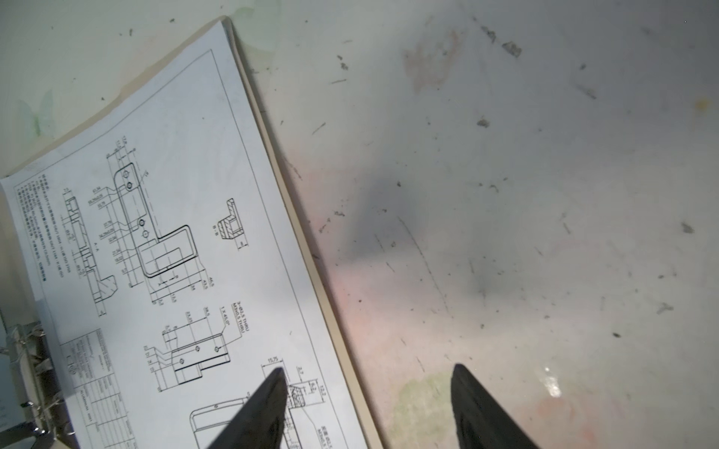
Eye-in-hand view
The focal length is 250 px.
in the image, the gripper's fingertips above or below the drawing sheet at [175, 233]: Below
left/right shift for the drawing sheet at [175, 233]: Left 12 centimeters
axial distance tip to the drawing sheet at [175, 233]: 8 centimeters
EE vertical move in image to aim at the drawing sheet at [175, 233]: Up
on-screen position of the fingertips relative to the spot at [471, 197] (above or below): Below
